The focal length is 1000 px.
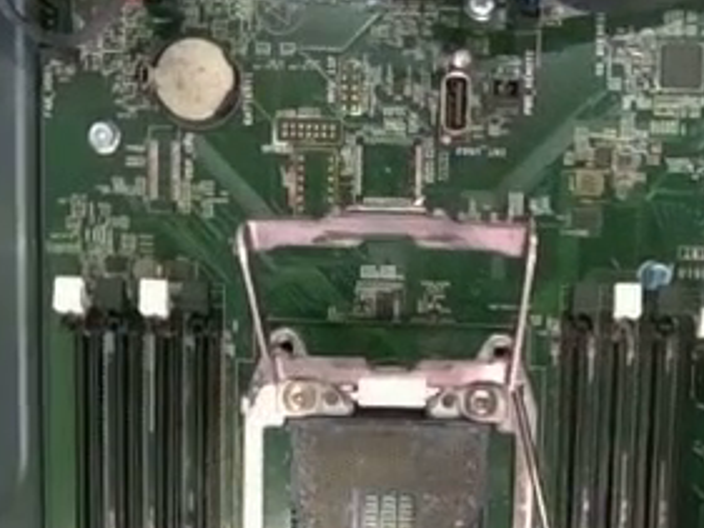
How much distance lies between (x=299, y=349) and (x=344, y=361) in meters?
0.02

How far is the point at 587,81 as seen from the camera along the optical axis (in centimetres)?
25.7

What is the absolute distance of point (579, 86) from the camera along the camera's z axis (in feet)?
0.84

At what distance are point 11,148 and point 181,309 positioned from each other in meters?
0.06

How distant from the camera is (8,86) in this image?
255 millimetres

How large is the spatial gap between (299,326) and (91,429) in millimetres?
60

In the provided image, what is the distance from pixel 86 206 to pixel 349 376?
0.08 m

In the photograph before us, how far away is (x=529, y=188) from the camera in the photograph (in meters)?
0.26

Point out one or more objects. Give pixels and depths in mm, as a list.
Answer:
- open socket (389, 514): 255 mm

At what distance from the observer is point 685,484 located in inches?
9.59

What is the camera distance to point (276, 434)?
0.26 metres

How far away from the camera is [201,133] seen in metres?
0.26

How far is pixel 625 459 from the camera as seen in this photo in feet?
0.83

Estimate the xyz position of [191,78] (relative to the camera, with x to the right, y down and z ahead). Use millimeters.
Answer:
(-39, -45, 258)

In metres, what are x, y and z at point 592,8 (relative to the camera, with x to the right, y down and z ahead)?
(0.058, -0.061, 0.244)
